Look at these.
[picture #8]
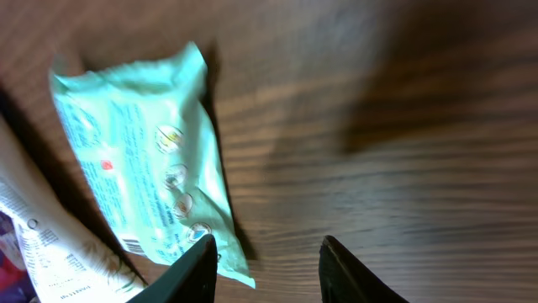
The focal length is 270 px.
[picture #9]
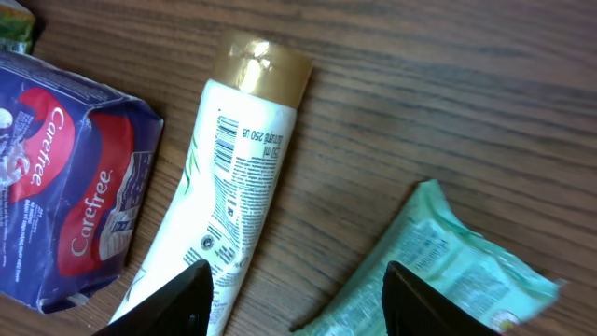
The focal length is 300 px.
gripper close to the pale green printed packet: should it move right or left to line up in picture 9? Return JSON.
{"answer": "right"}
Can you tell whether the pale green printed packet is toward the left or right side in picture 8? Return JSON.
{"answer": "left"}
